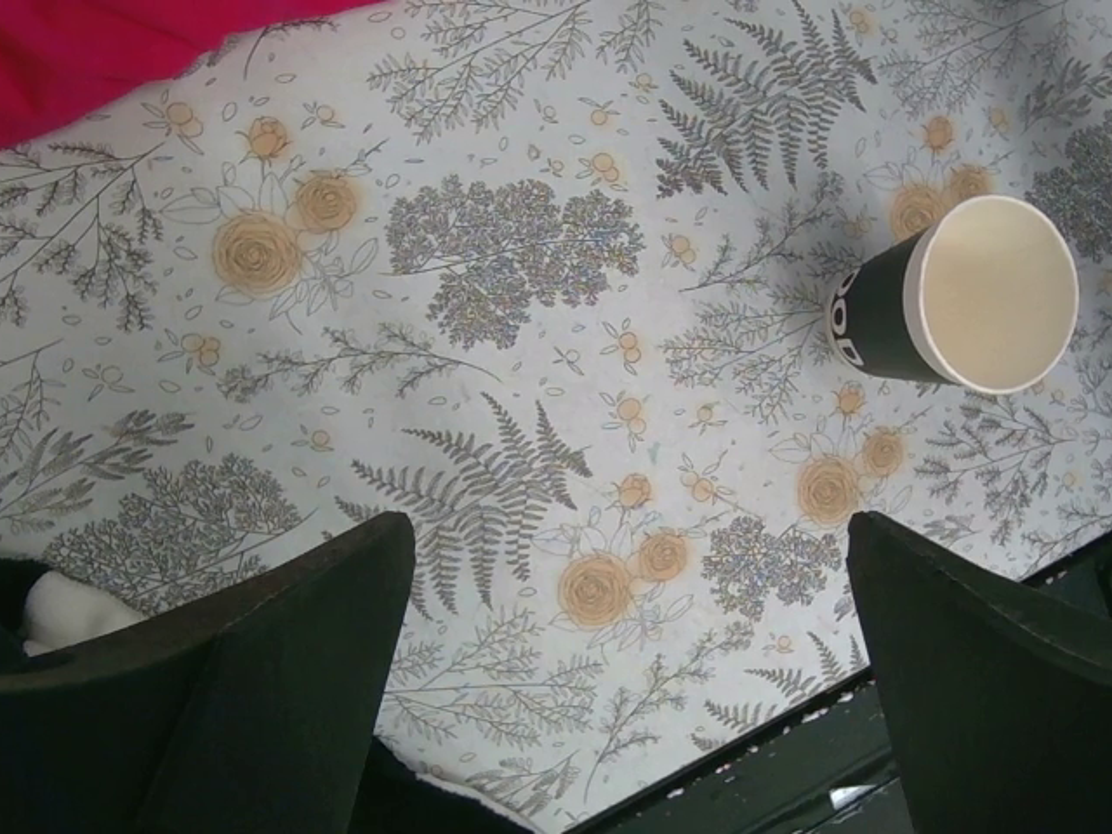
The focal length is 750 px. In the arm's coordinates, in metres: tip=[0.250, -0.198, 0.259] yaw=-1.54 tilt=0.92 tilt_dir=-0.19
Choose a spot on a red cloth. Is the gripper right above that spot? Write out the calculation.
Red cloth: at (14, 61)
Spot straight below the gripper: (508, 466)
Offset right in the image ≈ -0.204 m
Offset up in the image ≈ 0.167 m
Image right, in the arm's axes = (cos(yaw), sin(yaw)) = (cos(-1.54), sin(-1.54)) = (0.031, -1.000)
Image up, in the arm's axes = (-sin(yaw), cos(yaw)) = (1.000, 0.031)
Move = offset right × image right + offset up × image up = -0.204 × (0.031, -1.000) + 0.167 × (1.000, 0.031) = (0.161, 0.209) m
New position = tip + move = (0.250, -0.198) + (0.161, 0.209) = (0.411, 0.011) m
Distance to move = √(0.161² + 0.209²) = 0.264 m
Lined up (within 0.02 m)? 0.264 ≥ 0.02, so no
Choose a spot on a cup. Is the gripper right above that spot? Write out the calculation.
Cup: at (956, 308)
Spot straight below the gripper: (508, 466)
Offset right in the image ≈ 0.217 m
Offset up in the image ≈ 0.080 m
Image right, in the arm's axes = (cos(yaw), sin(yaw)) = (cos(-1.54), sin(-1.54)) = (0.031, -1.000)
Image up, in the arm's axes = (-sin(yaw), cos(yaw)) = (1.000, 0.031)
Move = offset right × image right + offset up × image up = 0.217 × (0.031, -1.000) + 0.080 × (1.000, 0.031) = (0.087, -0.215) m
New position = tip + move = (0.250, -0.198) + (0.087, -0.215) = (0.337, -0.413) m
Distance to move = √(0.087² + (-0.215)²) = 0.232 m
Lined up (within 0.02 m)? 0.232 ≥ 0.02, so no
